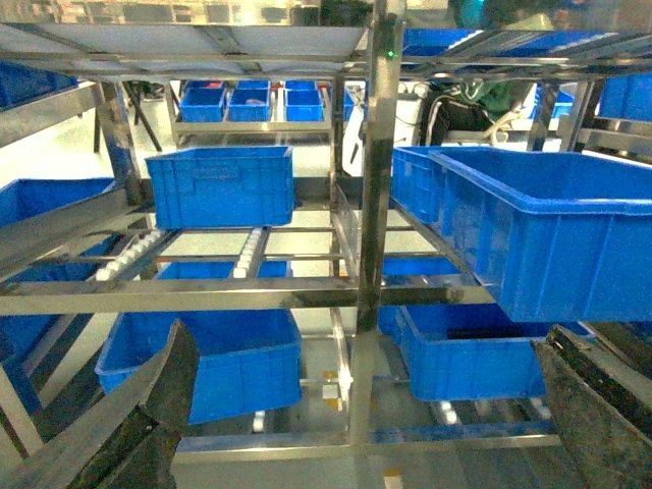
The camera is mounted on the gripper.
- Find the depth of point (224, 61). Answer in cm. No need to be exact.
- 77 centimetres
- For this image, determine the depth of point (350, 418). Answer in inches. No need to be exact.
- 33 inches
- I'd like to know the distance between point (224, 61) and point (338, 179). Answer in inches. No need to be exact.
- 24 inches
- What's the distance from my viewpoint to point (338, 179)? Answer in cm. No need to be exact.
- 132 centimetres
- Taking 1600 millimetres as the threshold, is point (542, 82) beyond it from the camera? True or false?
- False
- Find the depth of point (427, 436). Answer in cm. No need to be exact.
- 90 centimetres
